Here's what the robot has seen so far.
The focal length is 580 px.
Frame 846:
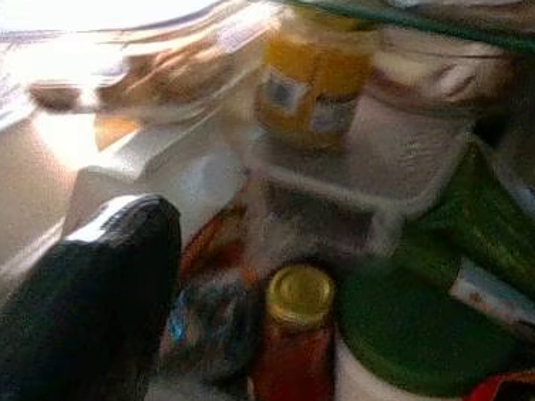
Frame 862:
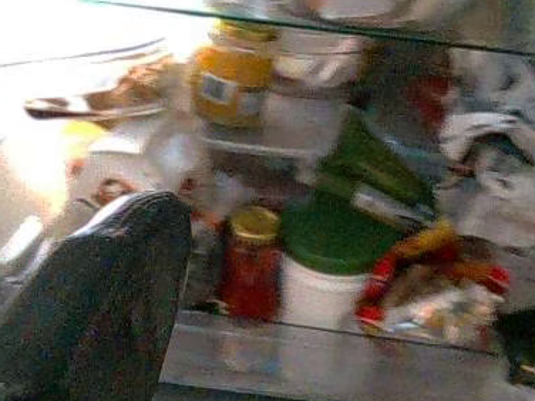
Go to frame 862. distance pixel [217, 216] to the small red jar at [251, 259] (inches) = 2
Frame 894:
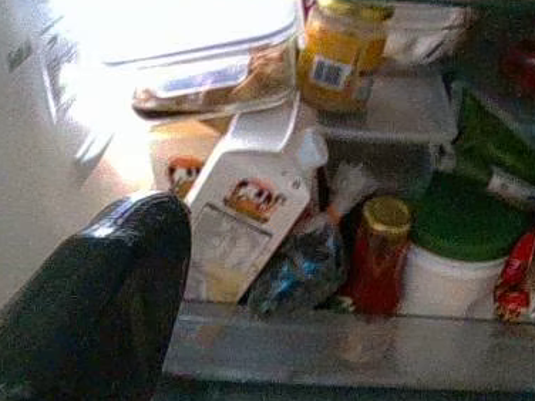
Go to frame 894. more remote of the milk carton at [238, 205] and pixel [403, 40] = pixel [403, 40]
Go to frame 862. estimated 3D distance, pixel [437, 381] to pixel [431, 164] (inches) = 7
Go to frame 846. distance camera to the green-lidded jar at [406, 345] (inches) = 12
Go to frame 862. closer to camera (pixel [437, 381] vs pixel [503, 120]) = pixel [503, 120]
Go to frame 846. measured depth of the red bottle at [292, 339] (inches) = 13
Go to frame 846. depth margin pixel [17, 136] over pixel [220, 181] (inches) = 3
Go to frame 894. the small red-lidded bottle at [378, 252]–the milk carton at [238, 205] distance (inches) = 4
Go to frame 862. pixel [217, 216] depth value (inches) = 19
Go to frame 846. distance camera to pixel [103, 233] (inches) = 3
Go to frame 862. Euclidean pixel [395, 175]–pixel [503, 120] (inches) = 4
